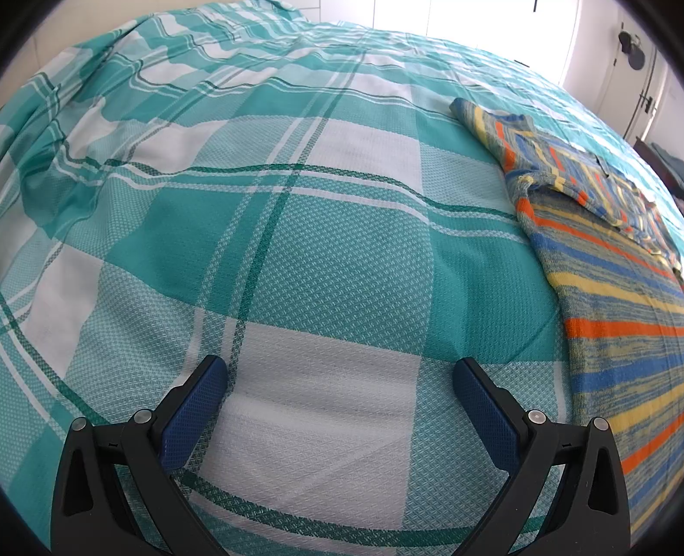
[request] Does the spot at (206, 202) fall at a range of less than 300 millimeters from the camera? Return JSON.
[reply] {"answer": true}
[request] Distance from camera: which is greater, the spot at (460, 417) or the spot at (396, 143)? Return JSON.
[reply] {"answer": "spot at (396, 143)"}
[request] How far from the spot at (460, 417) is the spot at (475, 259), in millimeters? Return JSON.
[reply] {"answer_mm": 74}
